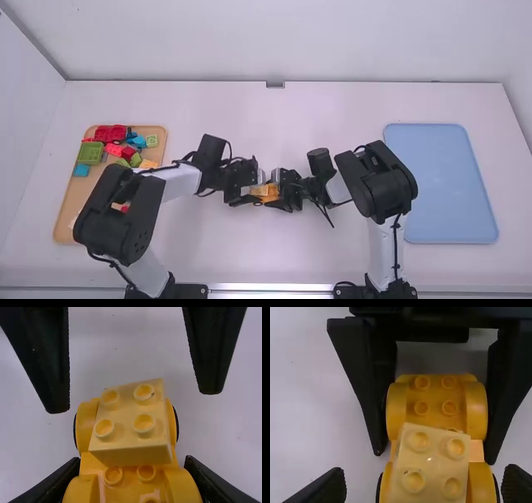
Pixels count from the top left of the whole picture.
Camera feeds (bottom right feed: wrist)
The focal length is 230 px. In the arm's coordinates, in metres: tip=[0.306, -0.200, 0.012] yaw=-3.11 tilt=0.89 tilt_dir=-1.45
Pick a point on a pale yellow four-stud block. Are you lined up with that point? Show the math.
Pale yellow four-stud block: pixel (433, 478)
Where the gripper would land, going straight down: (425, 479)
Error right in the picture ≈ 0.004 m
Error up in the picture ≈ 0.001 m
Picture right, in the arm's axes = (cos(yaw), sin(yaw)) = (cos(-3.11), sin(-3.11)) = (-1.000, -0.032)
Picture up, in the arm's axes = (-sin(yaw), cos(yaw)) = (0.032, -1.000)
Move = error right * picture right + error up * picture up = 0.004 * (-1.000, -0.032) + 0.001 * (0.032, -1.000) = (-0.004, -0.001) m
Goal = tip + move = (0.306, -0.200) + (-0.004, -0.001) = (0.302, -0.201) m
Distance to move = sqrt((-0.004)^2 + (-0.001)^2) = 0.004 m
Lined up (within 0.02 m)? 0.004 < 0.02, so yes
